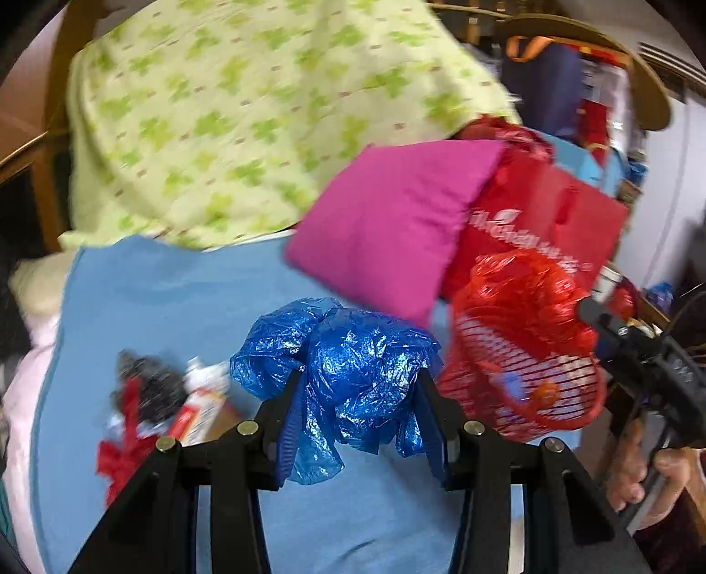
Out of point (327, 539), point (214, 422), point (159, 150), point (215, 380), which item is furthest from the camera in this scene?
point (159, 150)

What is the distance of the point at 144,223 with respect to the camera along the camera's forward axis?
26.34 inches

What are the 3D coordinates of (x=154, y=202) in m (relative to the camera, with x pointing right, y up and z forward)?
(-0.580, 0.257, 0.646)

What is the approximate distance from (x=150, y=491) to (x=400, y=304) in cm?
42.0

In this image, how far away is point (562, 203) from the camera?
1.183ft

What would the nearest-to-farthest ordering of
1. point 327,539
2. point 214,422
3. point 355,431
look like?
point 355,431 < point 327,539 < point 214,422

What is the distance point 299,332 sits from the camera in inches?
4.98

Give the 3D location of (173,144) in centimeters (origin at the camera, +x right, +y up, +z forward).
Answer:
(-57.9, 46.9, 68.5)

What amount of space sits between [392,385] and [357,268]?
1.218 ft

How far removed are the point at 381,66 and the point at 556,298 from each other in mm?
762

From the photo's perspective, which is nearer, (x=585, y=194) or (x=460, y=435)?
(x=460, y=435)

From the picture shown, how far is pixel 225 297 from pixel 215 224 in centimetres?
37.8

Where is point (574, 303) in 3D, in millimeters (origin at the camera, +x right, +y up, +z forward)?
(152, -9, 149)

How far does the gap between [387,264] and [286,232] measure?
48.3 cm

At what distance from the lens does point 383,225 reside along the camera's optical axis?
1.481ft

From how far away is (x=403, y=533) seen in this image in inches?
7.89

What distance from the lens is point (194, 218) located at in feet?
2.358

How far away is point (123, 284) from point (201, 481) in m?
0.591

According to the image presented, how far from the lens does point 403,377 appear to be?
0.358ft

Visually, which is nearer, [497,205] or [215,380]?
[215,380]

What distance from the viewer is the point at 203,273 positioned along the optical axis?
1.807ft

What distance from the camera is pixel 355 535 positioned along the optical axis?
19.7 cm

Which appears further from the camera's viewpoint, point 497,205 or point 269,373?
point 497,205
